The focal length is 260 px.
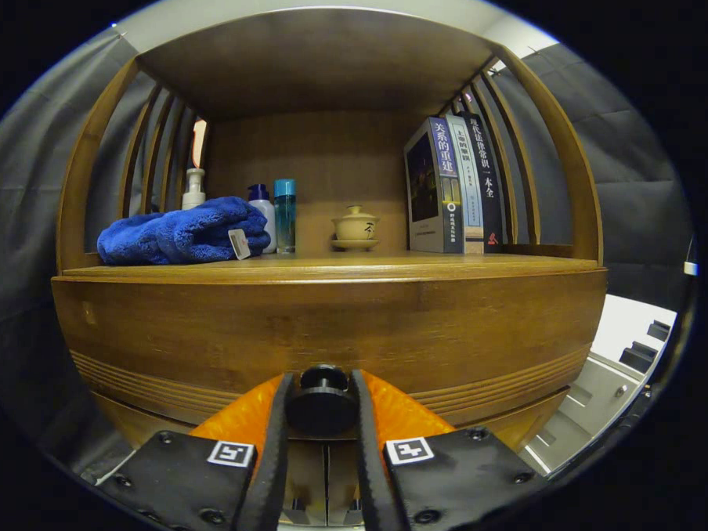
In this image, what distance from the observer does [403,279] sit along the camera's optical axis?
14.5 cm

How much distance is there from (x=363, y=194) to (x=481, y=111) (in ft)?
1.061

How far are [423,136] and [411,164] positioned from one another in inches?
3.39

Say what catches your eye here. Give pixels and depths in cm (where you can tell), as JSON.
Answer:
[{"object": "small cream lidded cup", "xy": [354, 225], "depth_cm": 42.7}, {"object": "dark round knob", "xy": [323, 402], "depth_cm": 10.3}, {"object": "blue towel", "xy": [179, 233], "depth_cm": 17.4}, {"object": "countertop", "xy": [328, 266]}, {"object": "clear blue bottle", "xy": [284, 216]}, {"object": "pale pump bottle", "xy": [194, 189], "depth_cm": 39.0}]

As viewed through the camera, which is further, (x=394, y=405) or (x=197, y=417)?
(x=197, y=417)

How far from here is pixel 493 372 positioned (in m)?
0.156

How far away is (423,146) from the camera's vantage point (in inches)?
15.07

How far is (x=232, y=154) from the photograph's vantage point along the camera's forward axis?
0.489m

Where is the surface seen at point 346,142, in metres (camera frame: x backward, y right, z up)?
(-0.511, -0.008, 0.313)

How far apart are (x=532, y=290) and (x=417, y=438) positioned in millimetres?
145

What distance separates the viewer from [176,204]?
0.372 metres

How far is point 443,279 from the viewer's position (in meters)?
0.147

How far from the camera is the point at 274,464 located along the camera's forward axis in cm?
5.4

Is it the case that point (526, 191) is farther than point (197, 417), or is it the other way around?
point (526, 191)

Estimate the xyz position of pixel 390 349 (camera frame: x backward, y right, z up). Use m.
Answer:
(-0.148, 0.023, -0.058)

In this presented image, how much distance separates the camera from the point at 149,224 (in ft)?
0.596

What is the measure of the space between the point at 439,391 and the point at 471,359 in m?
0.033

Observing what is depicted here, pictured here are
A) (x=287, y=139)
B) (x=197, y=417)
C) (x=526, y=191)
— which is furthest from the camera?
(x=287, y=139)
